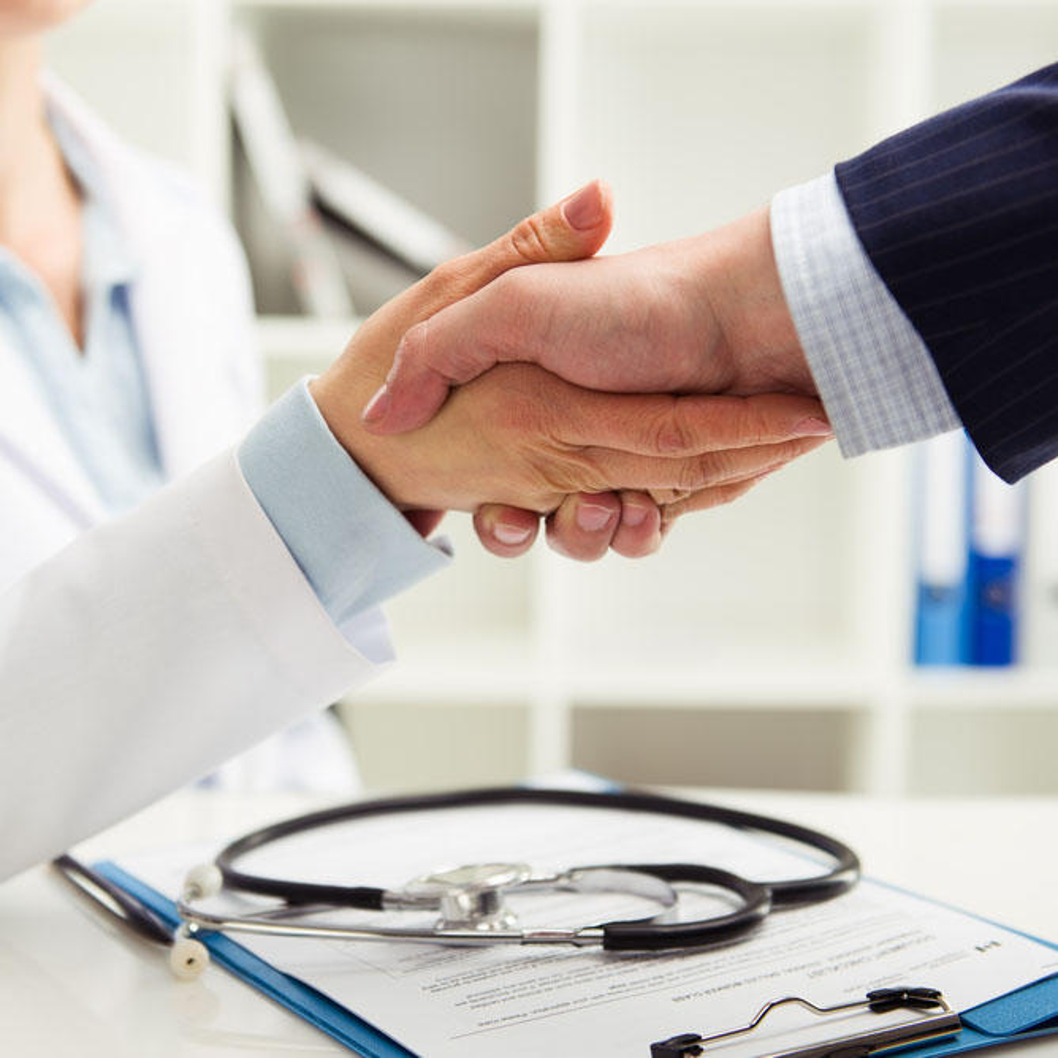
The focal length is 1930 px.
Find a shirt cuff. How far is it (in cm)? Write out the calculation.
Pixel: (854, 328)
Edges: (791, 189), (908, 442)
Size in pixels = √((908 - 791)² + (442 - 189)²) = 279 px
Real size ≈ 10.6 cm
Depth = focal length × real size / size in pixels = 1930 × 10.6 / 279 = 73.3 cm
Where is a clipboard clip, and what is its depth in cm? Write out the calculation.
Pixel: (844, 1046)
Edges: (651, 1049), (955, 1014)
Size in pixels = √((955 - 651)² + (1049 - 1014)²) = 306 px
Real size ≈ 10.2 cm
Depth = focal length × real size / size in pixels = 1930 × 10.2 / 306 = 64.3 cm
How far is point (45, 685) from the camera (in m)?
0.78
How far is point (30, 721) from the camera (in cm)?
77.7
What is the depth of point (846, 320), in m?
0.73
